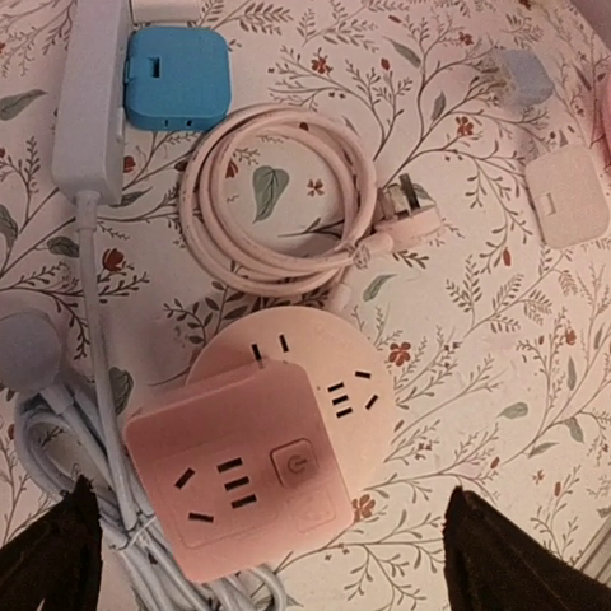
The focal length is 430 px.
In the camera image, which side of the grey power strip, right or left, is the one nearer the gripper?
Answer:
Right
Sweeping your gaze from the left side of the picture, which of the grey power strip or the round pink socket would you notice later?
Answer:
The round pink socket
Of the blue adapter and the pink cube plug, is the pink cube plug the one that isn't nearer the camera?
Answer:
No
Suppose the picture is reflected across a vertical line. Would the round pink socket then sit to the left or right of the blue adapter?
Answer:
Left
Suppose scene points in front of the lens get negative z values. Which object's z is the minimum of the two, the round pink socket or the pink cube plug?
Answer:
The round pink socket
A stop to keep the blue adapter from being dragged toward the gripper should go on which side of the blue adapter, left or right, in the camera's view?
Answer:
Right
